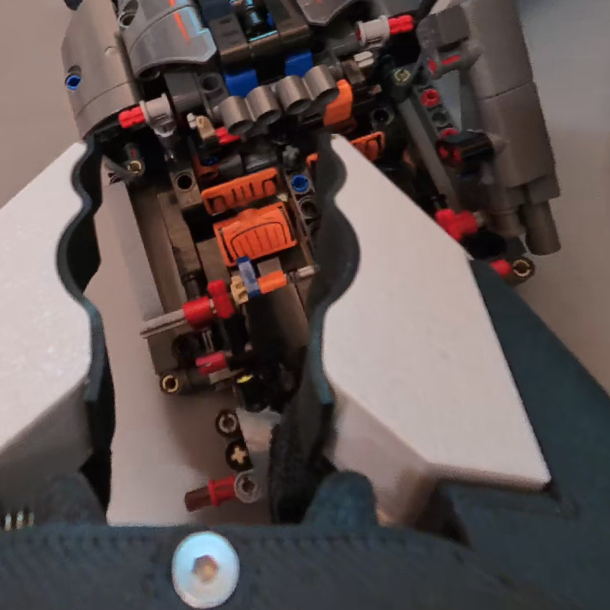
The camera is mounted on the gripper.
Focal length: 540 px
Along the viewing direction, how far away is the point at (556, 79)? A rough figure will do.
20 cm

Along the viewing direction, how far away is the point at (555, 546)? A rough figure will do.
7 cm

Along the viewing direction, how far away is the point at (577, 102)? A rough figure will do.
20 cm

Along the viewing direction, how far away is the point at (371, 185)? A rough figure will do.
11 cm

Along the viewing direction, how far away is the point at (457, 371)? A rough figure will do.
8 cm

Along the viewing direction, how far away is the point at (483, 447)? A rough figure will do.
7 cm

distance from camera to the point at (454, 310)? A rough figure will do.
9 cm

